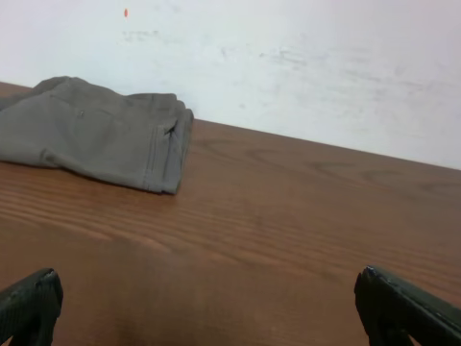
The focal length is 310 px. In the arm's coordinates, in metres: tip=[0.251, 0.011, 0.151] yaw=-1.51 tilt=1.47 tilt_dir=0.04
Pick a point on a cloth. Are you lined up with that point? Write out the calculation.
Cloth: pixel (71, 126)
Going straight down, the gripper lands: below the image
Gap right in the image ≈ -0.169 m
Gap up in the image ≈ 0.335 m
Image right, in the arm's axes = (cos(yaw), sin(yaw)) = (cos(-1.51), sin(-1.51)) = (0.061, -0.998)
Image up, in the arm's axes = (-sin(yaw), cos(yaw)) = (0.998, 0.061)
Move = gap right × image right + gap up × image up = -0.169 × (0.061, -0.998) + 0.335 × (0.998, 0.061) = (0.324, 0.189) m
New position = tip + move = (0.251, 0.011) + (0.324, 0.189) = (0.575, 0.200) m
Distance to move = √(0.324² + 0.189²) = 0.375 m
Lined up (within 0.02 m)? 0.375 ≥ 0.02, so no
